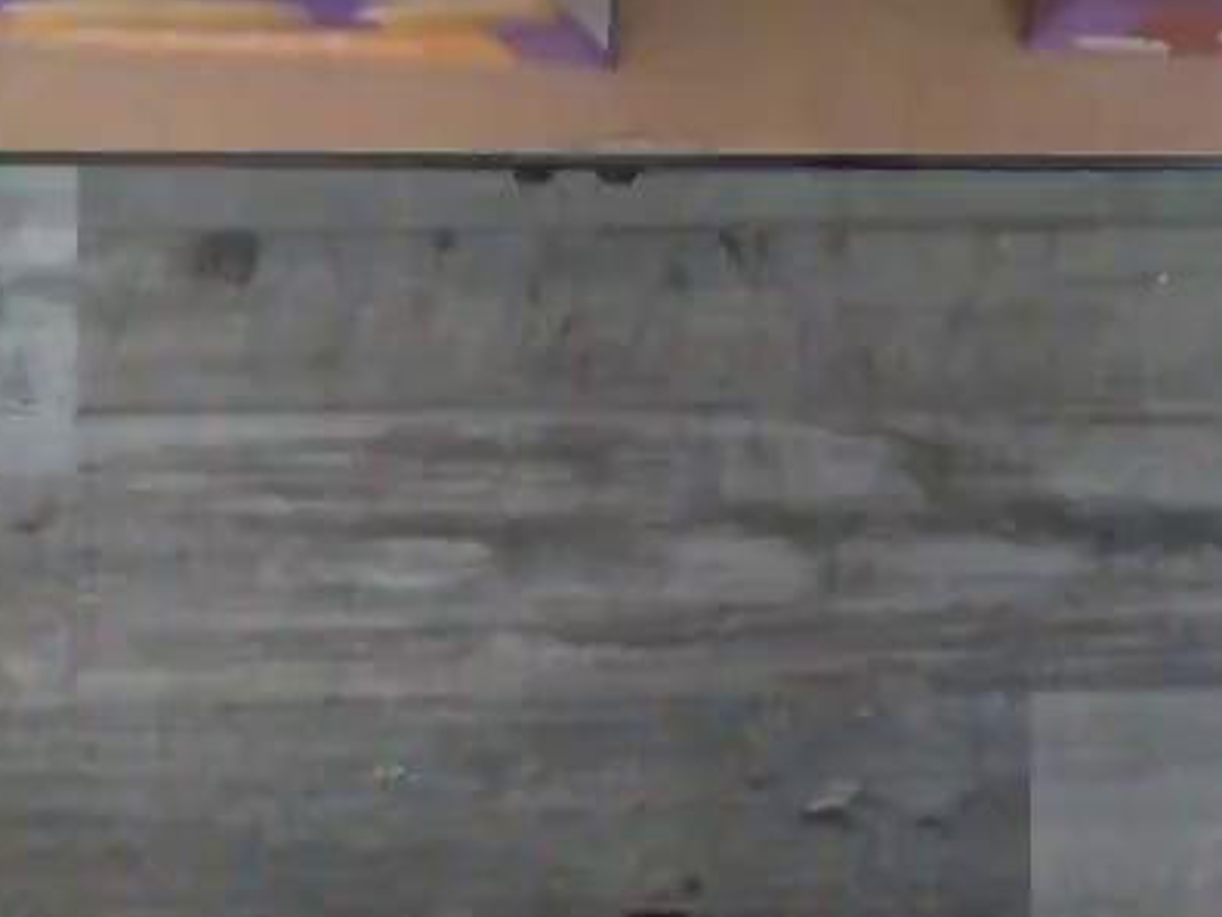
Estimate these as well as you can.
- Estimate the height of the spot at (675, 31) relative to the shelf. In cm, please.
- ~0.0 centimeters
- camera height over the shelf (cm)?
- ~42.5 centimeters
